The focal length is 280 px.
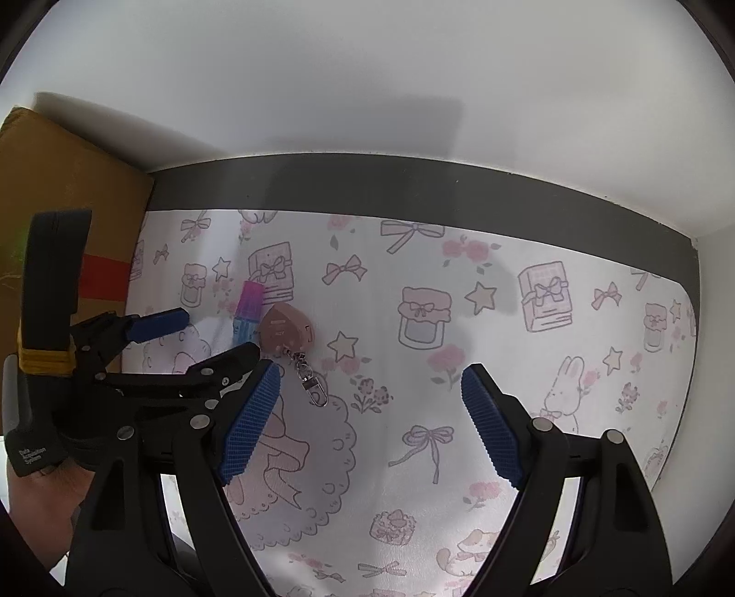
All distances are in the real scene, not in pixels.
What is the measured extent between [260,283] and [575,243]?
21.6cm

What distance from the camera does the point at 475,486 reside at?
145 mm

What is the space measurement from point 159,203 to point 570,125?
34.6 cm

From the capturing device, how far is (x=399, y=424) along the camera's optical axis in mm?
160

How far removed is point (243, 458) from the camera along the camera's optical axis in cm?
7.4

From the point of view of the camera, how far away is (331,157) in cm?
18.6

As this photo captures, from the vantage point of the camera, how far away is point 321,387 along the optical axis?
0.568ft

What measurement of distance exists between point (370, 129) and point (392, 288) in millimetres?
100

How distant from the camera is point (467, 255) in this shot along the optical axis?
0.160 meters

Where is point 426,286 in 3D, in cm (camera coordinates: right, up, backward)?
(3.8, 0.6, -16.4)

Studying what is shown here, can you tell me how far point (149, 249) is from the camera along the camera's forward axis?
0.746 ft

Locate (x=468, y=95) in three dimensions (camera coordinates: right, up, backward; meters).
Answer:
(0.051, 0.097, -0.104)

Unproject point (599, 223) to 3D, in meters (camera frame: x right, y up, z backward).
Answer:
(0.162, 0.050, -0.139)

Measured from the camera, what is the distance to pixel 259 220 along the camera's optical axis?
19.4 cm

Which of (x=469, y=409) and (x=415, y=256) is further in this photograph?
(x=415, y=256)

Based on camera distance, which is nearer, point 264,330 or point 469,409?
point 469,409

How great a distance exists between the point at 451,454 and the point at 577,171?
195mm

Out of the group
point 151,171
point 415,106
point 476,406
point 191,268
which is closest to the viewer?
point 476,406

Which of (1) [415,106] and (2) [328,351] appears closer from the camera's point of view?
(1) [415,106]

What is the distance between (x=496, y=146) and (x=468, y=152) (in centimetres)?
1.9

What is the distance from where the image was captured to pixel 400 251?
0.554 feet

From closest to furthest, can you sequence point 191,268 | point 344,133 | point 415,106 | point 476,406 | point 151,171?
point 476,406 → point 415,106 → point 344,133 → point 191,268 → point 151,171

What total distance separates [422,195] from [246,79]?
5.09 inches
